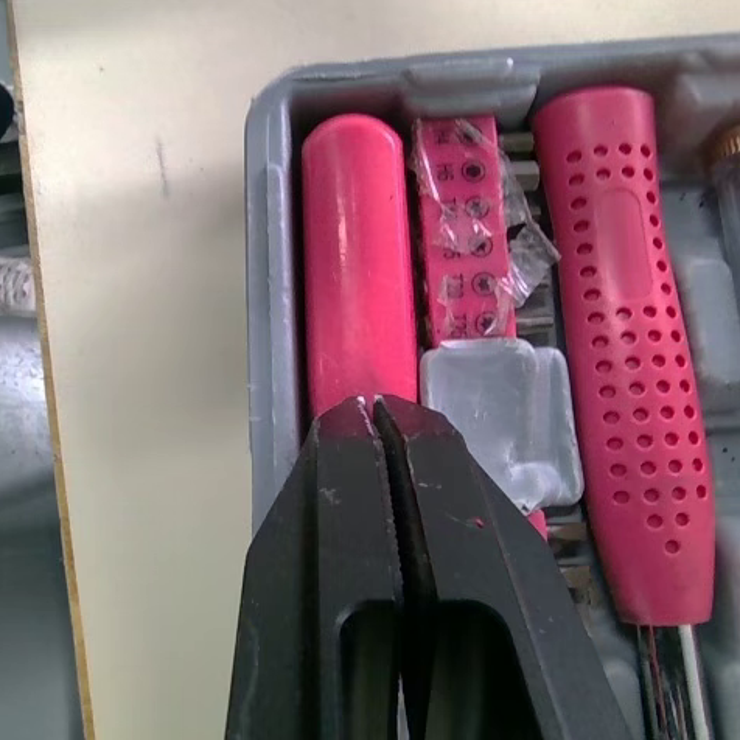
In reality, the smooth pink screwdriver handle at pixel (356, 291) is 1.9 cm wide.
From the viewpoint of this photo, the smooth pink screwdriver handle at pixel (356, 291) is 10.5 cm away.
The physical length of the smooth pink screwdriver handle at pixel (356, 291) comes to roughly 5.0 cm.
